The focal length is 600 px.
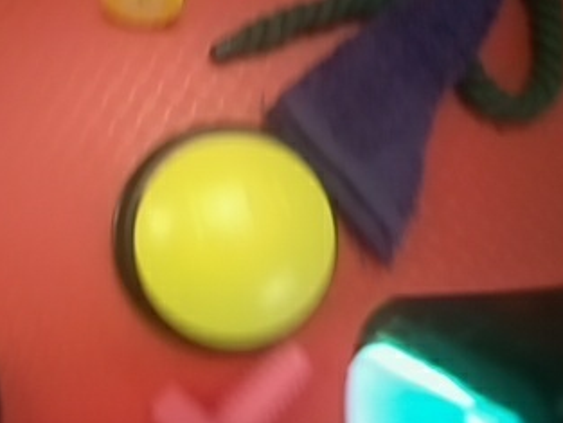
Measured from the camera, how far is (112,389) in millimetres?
228

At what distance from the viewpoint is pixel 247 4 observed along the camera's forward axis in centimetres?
25.1

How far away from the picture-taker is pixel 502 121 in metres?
0.272

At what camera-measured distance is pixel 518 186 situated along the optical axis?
0.897ft

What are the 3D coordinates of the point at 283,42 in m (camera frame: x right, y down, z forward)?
(0.002, -0.070, 0.251)

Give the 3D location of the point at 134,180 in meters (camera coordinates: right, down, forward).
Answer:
(-0.056, -0.012, 0.228)

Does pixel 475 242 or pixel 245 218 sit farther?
pixel 475 242

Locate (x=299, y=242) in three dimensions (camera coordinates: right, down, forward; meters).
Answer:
(0.007, 0.011, 0.219)

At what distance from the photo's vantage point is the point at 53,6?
23.4 centimetres

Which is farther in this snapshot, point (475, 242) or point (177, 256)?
point (475, 242)

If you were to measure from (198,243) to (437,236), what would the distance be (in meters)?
0.106

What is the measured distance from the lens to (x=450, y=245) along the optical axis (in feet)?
0.866

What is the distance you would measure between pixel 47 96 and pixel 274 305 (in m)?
0.123

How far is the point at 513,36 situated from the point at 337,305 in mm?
141

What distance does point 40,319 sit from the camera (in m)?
0.223

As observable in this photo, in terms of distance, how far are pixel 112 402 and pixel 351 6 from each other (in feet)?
0.612

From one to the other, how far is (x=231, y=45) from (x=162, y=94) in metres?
0.034

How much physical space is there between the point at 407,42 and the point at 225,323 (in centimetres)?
12.7

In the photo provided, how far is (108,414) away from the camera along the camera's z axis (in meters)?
0.227

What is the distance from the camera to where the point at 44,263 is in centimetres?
22.5
